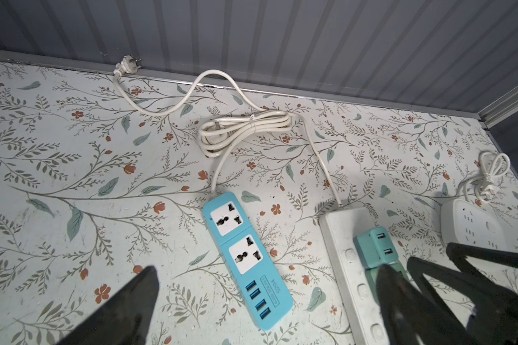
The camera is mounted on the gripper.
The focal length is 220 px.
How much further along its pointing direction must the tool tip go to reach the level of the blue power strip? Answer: 5.0 in
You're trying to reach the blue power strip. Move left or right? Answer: left
